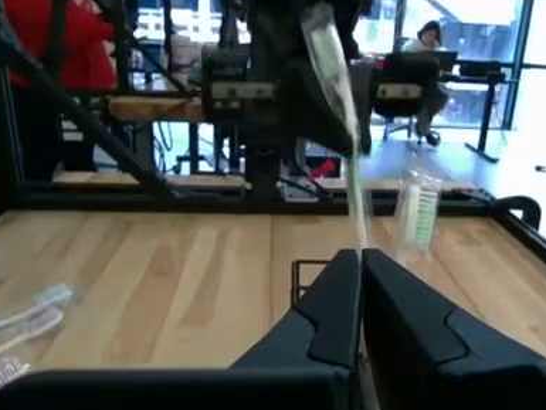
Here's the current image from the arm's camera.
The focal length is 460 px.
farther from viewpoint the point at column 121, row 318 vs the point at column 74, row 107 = point at column 74, row 107
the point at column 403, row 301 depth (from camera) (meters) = 0.08
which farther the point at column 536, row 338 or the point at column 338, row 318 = point at column 536, row 338
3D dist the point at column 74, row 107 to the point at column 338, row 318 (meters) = 0.65
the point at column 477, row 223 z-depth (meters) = 0.67
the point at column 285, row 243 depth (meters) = 0.61
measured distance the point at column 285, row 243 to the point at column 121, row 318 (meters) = 0.23
